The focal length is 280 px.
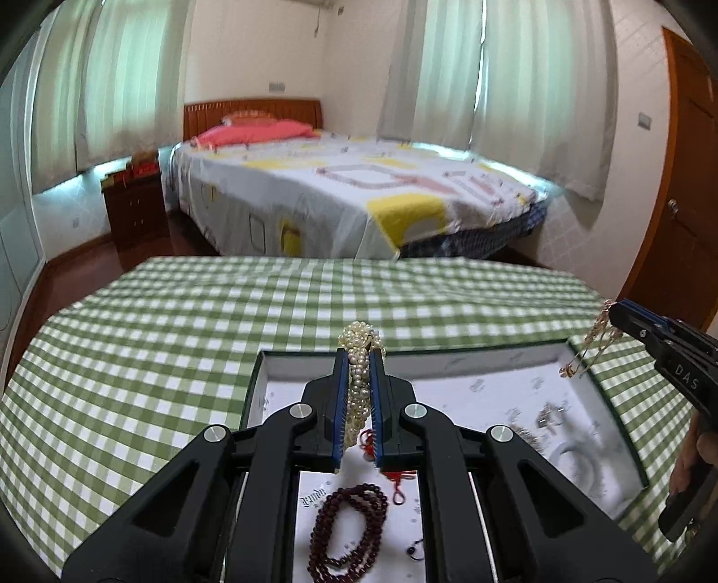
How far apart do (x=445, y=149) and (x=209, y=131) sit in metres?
1.708

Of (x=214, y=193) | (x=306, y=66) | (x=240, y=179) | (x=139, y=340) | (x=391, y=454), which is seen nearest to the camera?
(x=391, y=454)

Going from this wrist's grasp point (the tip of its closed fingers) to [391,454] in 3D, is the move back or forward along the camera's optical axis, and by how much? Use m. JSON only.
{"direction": "back", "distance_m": 0.069}

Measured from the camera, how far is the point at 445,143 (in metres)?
1.587

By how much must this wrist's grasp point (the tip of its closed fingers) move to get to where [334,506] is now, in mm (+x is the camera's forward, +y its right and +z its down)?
(5, -15, 103)

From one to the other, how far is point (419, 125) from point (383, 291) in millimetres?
1771

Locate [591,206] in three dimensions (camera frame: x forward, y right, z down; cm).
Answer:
(112.6, 134.1, -48.1)

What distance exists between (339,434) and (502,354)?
0.768ft

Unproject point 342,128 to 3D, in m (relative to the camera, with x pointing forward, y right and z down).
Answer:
(2.306, -0.161, -1.521)

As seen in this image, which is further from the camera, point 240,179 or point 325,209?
point 240,179

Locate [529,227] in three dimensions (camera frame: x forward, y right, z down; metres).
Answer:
(1.216, 0.882, -0.324)

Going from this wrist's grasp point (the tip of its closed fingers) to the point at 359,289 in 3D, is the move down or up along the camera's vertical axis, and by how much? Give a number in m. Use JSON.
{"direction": "up", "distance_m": 0.035}

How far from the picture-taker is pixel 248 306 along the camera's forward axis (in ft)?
1.023

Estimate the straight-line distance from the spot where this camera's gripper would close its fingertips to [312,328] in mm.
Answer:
173

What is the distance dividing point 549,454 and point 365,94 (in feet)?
8.459

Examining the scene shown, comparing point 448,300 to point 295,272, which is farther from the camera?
point 295,272

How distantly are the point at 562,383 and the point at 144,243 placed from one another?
7.238ft

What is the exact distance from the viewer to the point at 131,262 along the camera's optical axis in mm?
1305

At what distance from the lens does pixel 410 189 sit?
0.585m

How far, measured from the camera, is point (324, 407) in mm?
79

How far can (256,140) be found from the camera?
160.3 cm

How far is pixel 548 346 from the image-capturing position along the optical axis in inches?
9.90

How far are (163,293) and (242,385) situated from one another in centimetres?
20.7

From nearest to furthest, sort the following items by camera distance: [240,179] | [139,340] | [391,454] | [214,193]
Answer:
[391,454] → [139,340] → [240,179] → [214,193]

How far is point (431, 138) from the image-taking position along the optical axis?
164.3cm

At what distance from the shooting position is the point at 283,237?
636 mm

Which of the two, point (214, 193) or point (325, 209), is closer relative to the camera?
point (325, 209)
